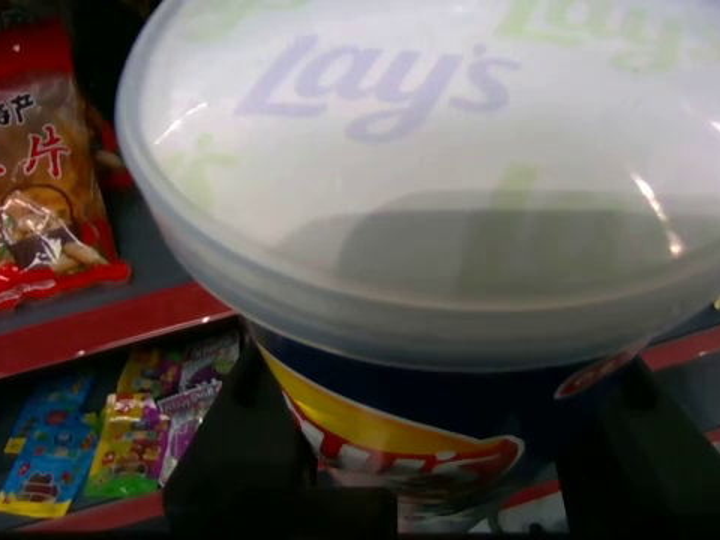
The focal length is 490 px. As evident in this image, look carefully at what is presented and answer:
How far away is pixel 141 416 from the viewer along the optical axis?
808 mm

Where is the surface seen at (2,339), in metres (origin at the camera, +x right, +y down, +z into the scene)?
(-0.309, 0.061, 0.438)

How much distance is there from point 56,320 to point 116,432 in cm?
45.0

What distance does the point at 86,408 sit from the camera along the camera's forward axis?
851mm

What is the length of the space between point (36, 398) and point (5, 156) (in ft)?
1.952

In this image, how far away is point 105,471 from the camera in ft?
2.503

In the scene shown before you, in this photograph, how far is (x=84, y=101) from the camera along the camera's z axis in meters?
0.540

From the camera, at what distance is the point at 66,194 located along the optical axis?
448 mm

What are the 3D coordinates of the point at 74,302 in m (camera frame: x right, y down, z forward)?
(-0.248, 0.028, 0.438)

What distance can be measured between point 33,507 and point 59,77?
25.47 inches

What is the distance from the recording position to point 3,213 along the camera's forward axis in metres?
0.440

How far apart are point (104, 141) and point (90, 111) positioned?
34 millimetres

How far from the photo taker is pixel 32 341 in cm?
43.7

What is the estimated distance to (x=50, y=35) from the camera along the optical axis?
1.609 feet

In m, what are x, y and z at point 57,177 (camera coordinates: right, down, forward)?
(-0.269, -0.082, 0.451)

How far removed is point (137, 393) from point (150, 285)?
49.2 cm

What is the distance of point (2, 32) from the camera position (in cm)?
49.4
